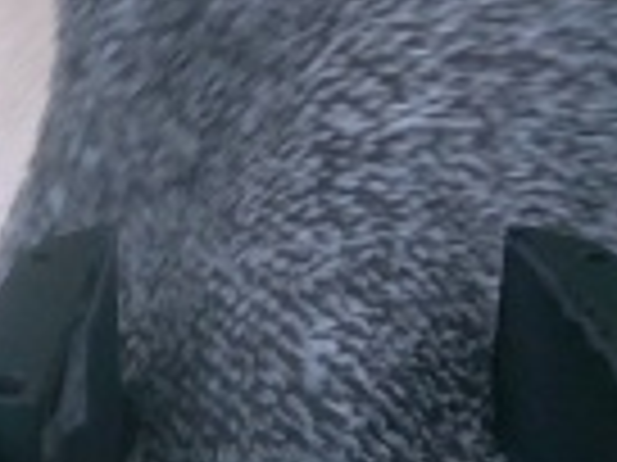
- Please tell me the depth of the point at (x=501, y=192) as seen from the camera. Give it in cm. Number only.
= 9.7
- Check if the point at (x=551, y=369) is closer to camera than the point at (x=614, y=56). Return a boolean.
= True
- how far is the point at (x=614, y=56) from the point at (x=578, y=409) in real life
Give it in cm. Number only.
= 4.4
